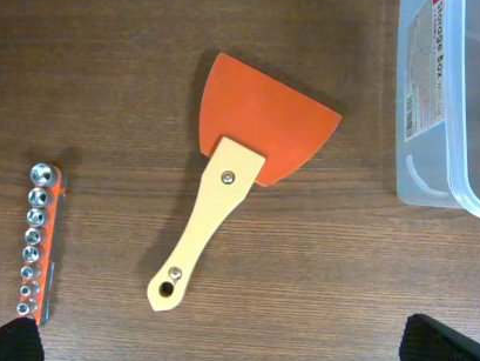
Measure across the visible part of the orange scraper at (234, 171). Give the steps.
Real span ≈ 17.8 cm
Endpoints: (162, 310), (280, 84)
Span in pixels = √((280 − 162)² + (310 − 84)²) = 255 px
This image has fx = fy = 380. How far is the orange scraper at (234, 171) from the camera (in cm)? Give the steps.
Distance = focal length × real span / span in pixels = 380 × 17.8 / 255 = 26.5 cm
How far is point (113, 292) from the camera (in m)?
0.280
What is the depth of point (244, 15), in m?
0.287
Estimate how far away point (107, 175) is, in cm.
28.5
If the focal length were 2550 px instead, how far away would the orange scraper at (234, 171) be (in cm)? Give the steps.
Distance = focal length × real span / span in pixels = 2550 × 17.8 / 255 = 178.0 cm
